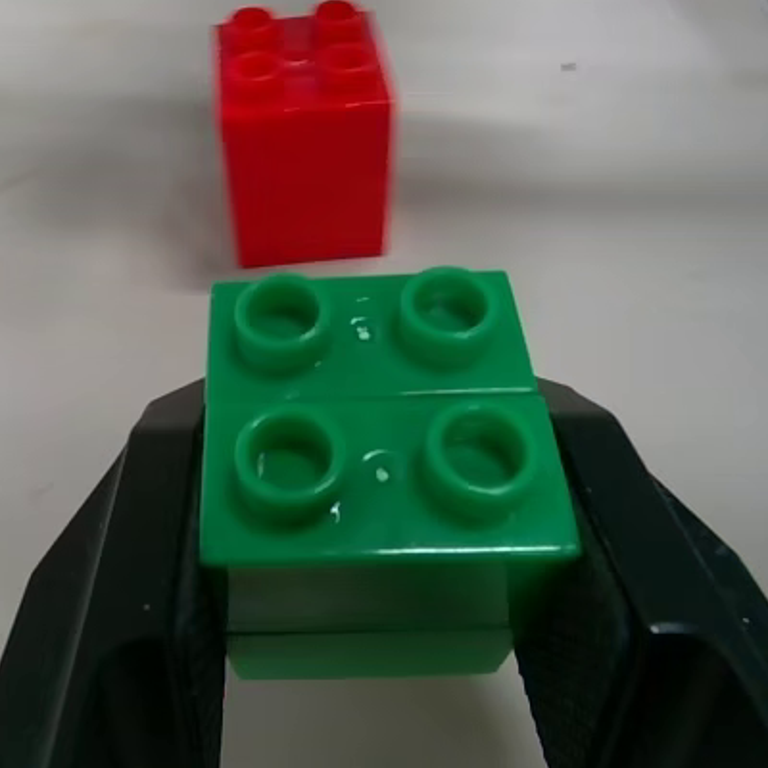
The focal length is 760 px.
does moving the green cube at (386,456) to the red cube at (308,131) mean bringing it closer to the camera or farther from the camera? farther
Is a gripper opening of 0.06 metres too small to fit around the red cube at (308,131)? no
